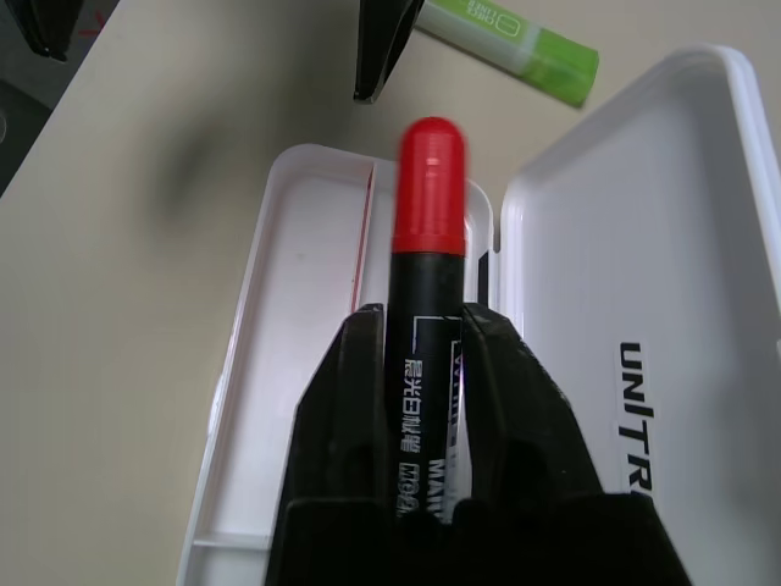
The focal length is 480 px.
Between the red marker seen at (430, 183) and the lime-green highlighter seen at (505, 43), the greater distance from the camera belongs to the lime-green highlighter.
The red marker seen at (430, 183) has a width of 1.7 cm.
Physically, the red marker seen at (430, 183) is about 9.1 cm in length.
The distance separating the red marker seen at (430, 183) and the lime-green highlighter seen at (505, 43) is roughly 14.9 cm.
